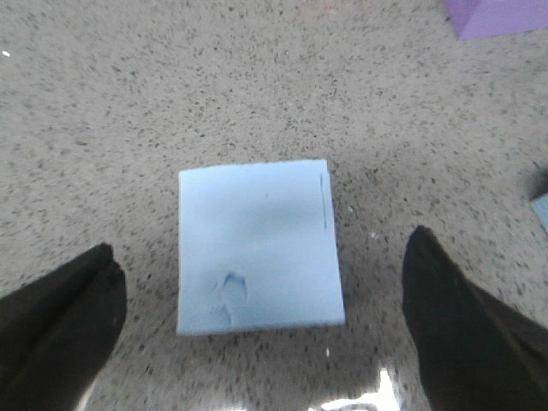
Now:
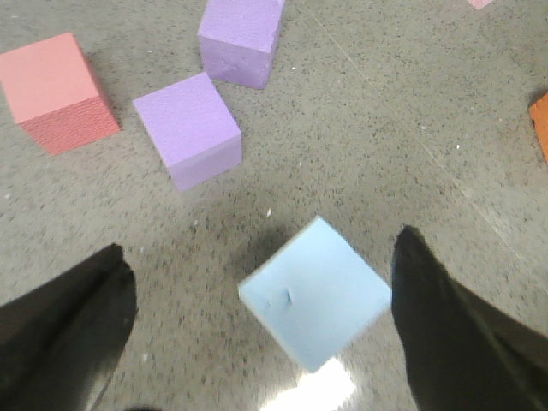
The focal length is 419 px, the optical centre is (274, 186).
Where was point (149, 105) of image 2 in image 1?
out of view
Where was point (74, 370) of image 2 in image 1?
on the gripper
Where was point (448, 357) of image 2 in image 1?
on the gripper
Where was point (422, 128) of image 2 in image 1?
out of view
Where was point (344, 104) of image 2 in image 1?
out of view
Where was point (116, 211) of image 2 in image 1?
[372, 41]
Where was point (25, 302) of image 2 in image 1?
on the gripper
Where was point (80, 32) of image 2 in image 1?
out of view
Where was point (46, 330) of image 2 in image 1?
on the gripper
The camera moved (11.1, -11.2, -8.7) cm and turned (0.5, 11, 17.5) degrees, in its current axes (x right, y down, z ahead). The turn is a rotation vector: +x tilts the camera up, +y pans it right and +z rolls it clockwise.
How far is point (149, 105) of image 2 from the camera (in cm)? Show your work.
Same point in image 1: out of view, so can't triangulate
Depth by eye ~ 31.0 cm
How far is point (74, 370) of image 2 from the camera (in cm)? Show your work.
Same point in image 1: it moves with the camera, so can't triangulate
Depth by eye ~ 7.7 cm
